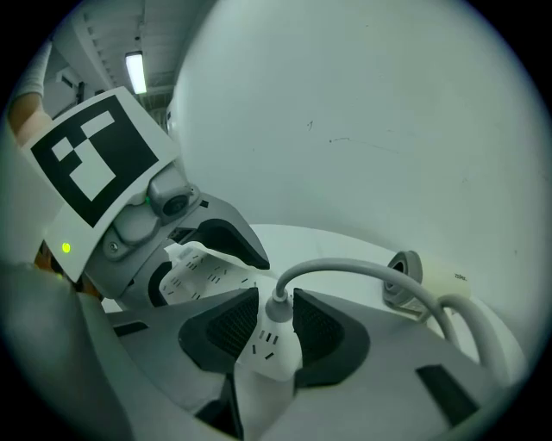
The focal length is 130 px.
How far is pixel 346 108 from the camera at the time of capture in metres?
0.189

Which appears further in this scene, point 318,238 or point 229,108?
point 229,108

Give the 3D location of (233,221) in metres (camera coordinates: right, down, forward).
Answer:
(-0.043, 0.001, 0.128)

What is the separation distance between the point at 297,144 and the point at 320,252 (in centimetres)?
27.1

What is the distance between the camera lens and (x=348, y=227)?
285 millimetres

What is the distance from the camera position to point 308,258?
0.668ft

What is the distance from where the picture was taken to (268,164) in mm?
414

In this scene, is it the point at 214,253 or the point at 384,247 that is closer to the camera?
the point at 214,253

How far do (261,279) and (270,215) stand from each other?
0.374m

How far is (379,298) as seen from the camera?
5.32 inches

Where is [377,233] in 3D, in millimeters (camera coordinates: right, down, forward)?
(217, 27, 237)

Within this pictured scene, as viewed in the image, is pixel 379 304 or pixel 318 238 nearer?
pixel 379 304

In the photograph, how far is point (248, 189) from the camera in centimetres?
55.9

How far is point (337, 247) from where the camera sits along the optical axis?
0.223 meters

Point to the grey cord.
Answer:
(345,269)

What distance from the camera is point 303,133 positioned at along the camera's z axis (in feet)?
0.929

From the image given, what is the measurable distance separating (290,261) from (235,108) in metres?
0.611

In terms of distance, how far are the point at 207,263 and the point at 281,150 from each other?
34.5 centimetres
